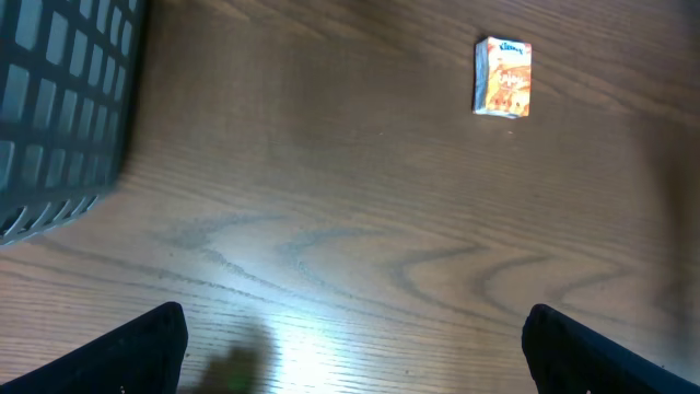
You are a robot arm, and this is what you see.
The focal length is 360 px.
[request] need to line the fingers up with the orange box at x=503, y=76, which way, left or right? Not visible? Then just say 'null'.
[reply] Right
